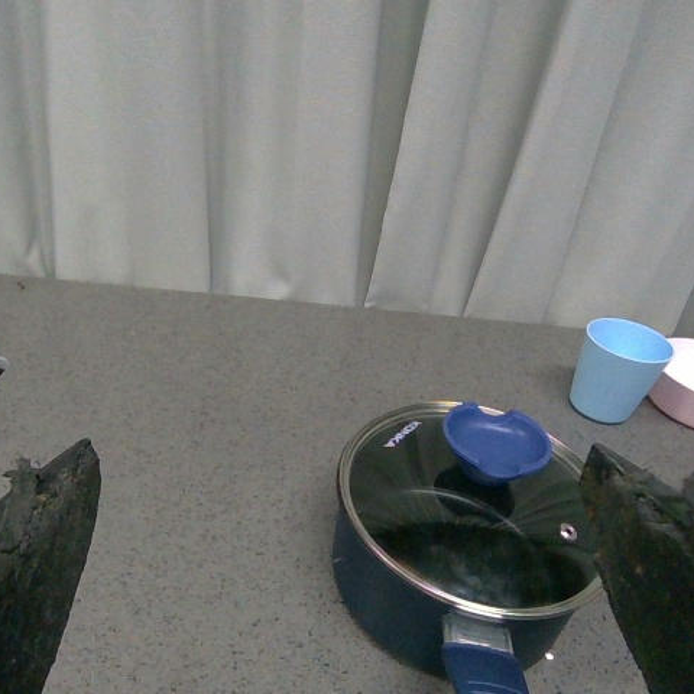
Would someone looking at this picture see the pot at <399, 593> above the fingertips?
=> No.
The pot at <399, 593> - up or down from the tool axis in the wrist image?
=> I'd say down.
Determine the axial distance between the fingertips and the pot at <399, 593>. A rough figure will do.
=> Roughly 13 centimetres.
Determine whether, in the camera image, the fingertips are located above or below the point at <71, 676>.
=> In the camera image, the fingertips are above the point at <71, 676>.
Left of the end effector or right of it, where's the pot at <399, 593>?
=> I'm going with right.
